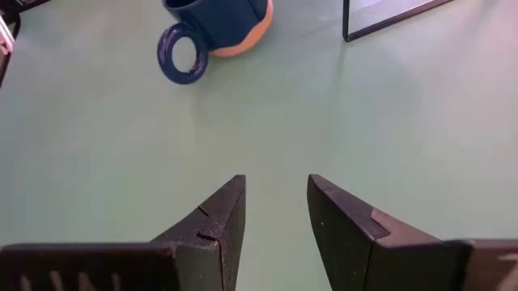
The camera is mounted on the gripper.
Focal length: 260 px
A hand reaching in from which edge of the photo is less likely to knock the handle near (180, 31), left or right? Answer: right
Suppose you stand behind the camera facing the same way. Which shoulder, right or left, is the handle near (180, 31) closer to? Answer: left
